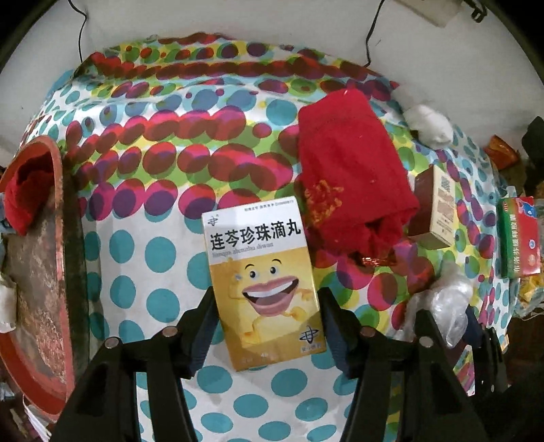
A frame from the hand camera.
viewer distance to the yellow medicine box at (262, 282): 100 millimeters
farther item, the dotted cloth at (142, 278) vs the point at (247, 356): the dotted cloth at (142, 278)
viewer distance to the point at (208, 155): 143 millimeters
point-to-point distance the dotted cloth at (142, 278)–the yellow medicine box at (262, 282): 88 millimeters
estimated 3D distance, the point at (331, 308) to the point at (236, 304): 47 millimeters
